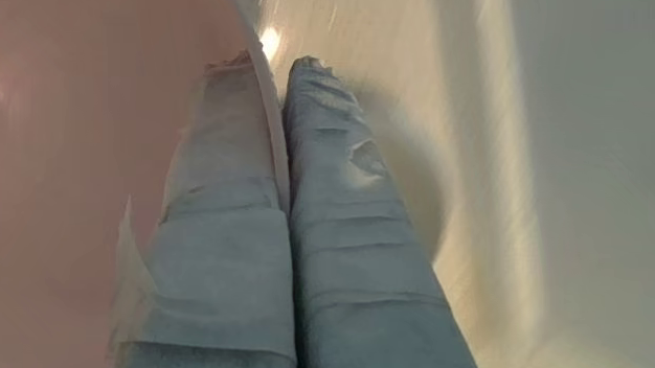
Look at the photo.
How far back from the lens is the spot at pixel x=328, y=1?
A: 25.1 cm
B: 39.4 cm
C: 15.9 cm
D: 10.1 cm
B: 39.4 cm

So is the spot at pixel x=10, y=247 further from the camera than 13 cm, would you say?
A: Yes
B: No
A: Yes

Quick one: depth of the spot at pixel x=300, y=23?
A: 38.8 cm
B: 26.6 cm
A: 38.8 cm

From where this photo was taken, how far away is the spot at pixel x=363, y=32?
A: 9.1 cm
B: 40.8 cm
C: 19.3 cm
B: 40.8 cm

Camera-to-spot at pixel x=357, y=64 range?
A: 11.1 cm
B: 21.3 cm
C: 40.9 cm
C: 40.9 cm

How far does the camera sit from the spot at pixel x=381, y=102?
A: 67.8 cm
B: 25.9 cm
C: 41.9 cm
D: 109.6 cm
C: 41.9 cm

